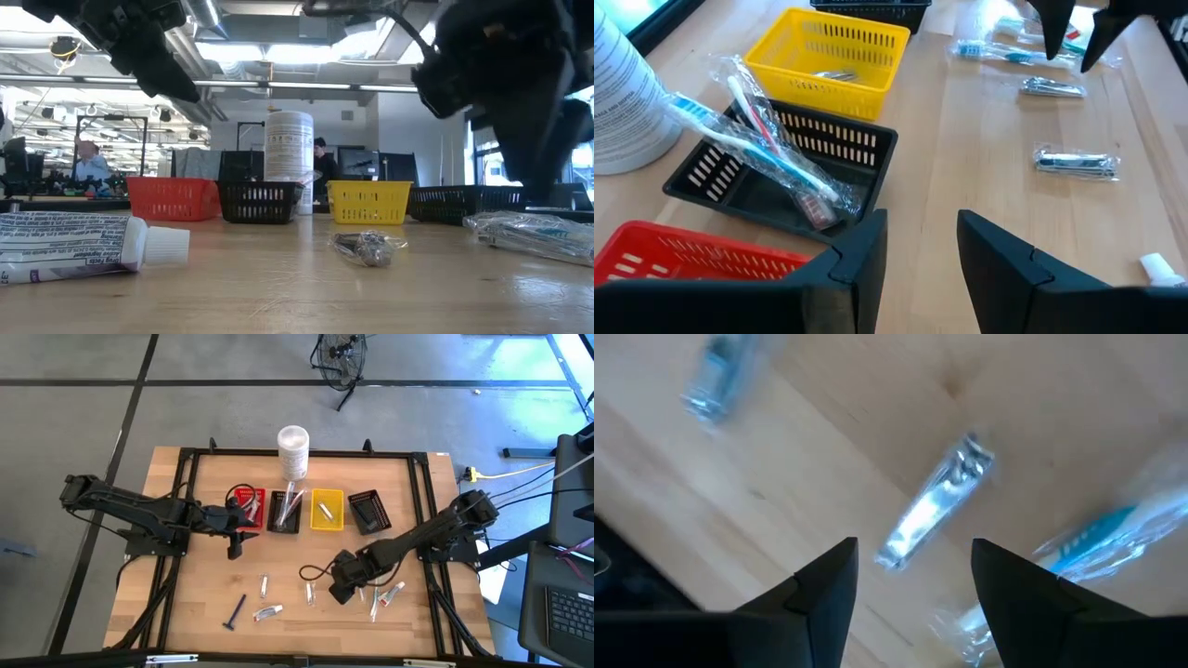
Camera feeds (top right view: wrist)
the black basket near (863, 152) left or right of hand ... left
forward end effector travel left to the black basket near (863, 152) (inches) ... 7.0
